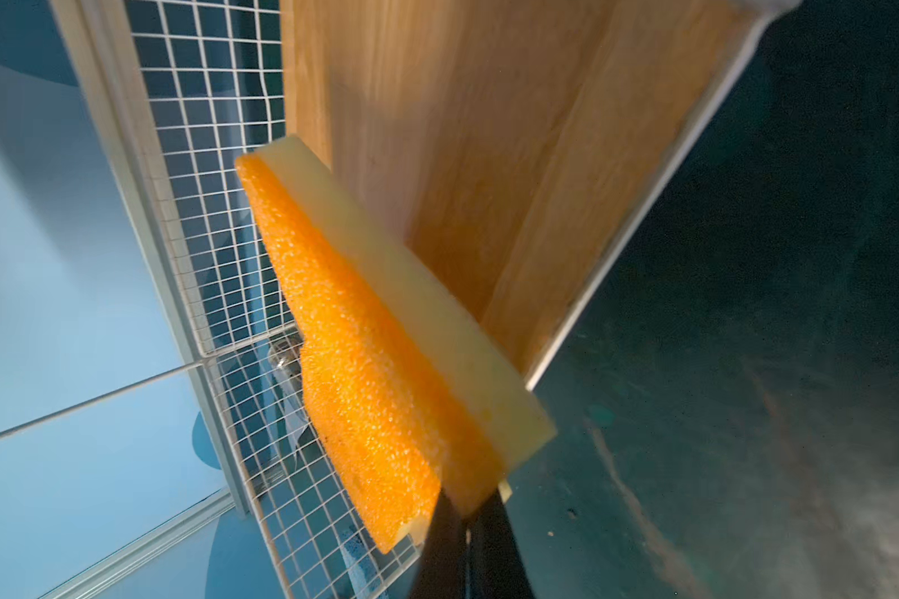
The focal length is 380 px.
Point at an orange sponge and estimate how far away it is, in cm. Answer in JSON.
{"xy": [425, 413], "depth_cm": 8.1}
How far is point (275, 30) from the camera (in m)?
0.198
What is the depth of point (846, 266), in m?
0.069
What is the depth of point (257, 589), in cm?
70.0
